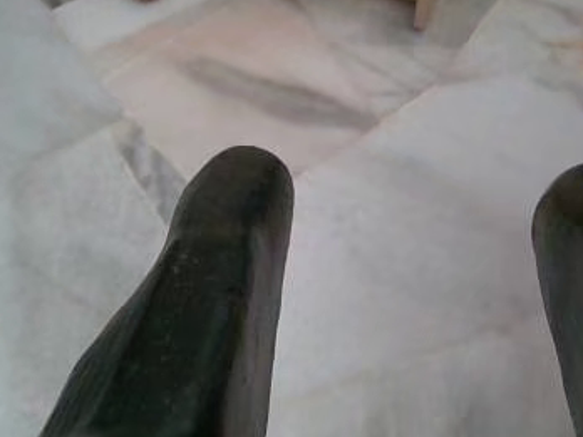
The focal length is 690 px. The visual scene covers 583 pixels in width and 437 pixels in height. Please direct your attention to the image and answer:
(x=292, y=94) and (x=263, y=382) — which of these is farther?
(x=292, y=94)

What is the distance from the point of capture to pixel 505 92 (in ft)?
2.626

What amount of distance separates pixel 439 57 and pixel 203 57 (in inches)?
11.56

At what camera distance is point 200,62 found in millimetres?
832

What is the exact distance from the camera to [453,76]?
81.8 centimetres

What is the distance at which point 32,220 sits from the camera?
0.710 meters

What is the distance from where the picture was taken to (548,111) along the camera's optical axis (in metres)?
0.783

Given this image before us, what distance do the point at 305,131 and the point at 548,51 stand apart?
0.345 meters

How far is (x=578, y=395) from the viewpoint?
8.7 cm

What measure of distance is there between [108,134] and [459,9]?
1.587 ft

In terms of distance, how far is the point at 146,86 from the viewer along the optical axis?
812 mm

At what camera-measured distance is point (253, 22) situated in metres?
0.873

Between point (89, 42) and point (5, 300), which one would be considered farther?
point (89, 42)

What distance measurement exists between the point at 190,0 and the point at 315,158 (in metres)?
0.309

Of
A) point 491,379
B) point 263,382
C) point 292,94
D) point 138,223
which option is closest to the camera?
point 263,382

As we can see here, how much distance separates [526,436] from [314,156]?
356 millimetres

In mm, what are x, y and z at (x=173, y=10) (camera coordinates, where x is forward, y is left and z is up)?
(885, 152, 270)

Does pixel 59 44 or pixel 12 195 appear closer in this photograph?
pixel 12 195

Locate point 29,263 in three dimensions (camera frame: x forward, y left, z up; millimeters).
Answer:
(683, 248, -41)

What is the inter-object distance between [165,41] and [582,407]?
2.720 ft

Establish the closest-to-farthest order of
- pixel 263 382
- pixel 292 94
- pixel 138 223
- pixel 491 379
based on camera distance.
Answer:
pixel 263 382 < pixel 491 379 < pixel 138 223 < pixel 292 94

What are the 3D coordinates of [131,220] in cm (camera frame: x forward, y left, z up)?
(70.8, 15.9, 0.0)

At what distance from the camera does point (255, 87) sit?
0.809 metres
